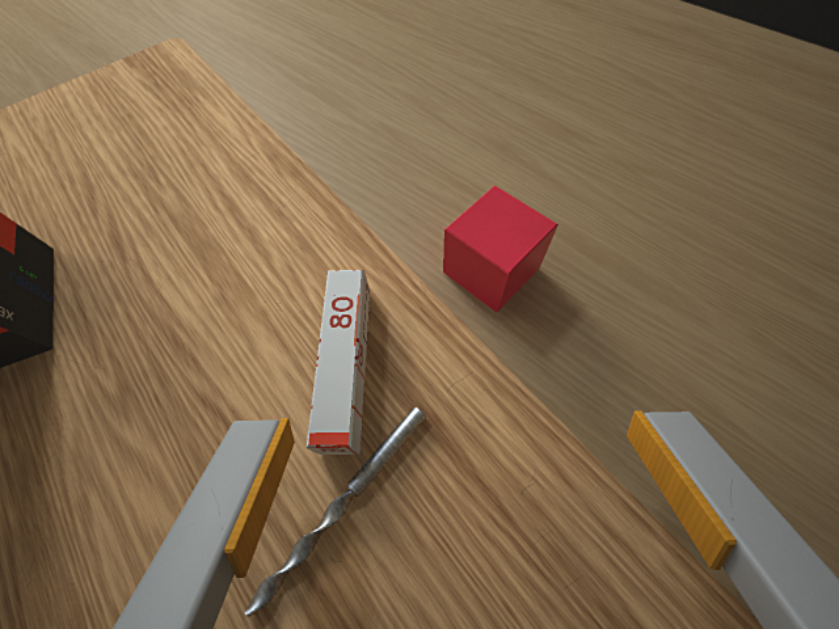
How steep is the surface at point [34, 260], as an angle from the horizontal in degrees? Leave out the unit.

90

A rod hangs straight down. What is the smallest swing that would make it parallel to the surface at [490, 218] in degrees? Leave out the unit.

90

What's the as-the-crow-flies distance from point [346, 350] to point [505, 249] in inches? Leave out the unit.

2.6

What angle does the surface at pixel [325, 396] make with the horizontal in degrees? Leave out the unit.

0

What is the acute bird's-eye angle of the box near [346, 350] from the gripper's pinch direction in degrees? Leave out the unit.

89

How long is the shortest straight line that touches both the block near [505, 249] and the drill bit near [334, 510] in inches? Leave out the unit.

2.0

